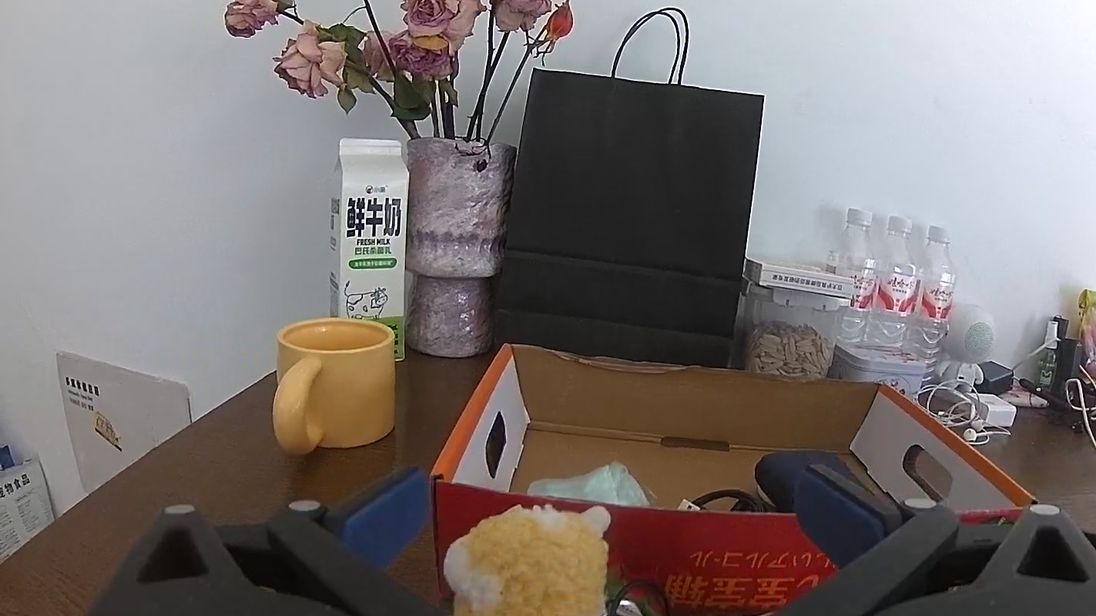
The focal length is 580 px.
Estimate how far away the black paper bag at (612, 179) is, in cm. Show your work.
Physical span ≈ 24.9 cm
Opposite edges: (516, 167), (751, 197)
Span in pixels = √((751 - 516)² + (197 - 167)²) = 237 px
Distance = focal length · physical span / span in pixels = 580 · 24.9 / 237 = 60.9 cm
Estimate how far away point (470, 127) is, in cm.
56.6
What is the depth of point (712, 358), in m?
0.621
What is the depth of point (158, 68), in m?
0.639
